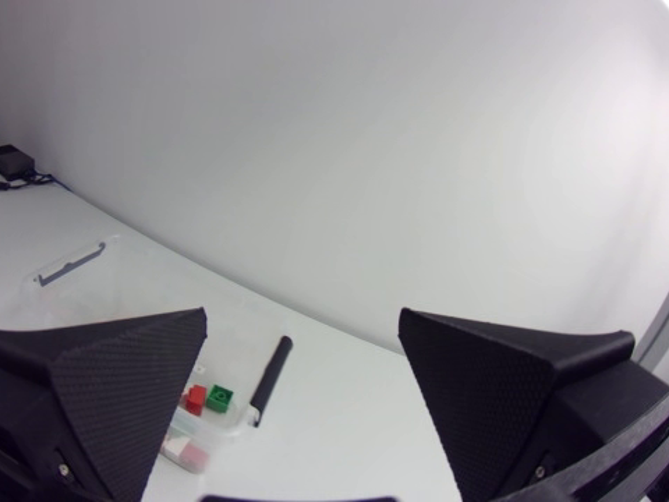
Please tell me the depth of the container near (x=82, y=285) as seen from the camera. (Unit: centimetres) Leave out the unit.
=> 31.1
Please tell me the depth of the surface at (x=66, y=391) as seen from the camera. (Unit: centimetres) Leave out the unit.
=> 3.5
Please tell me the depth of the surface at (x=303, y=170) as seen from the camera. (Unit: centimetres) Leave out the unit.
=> 58.9
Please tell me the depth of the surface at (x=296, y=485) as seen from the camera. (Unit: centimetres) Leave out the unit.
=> 33.2
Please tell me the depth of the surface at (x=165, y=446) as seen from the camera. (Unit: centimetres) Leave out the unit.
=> 27.1
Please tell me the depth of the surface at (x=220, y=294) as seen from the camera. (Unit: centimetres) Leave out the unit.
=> 36.5
